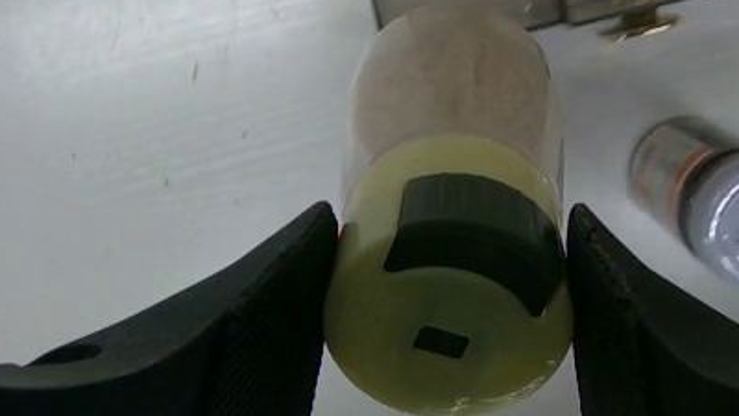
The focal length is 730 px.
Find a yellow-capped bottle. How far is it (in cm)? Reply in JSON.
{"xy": [451, 272], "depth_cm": 12.5}
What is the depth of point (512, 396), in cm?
13.8
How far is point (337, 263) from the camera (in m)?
0.132
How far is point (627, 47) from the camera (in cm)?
38.9
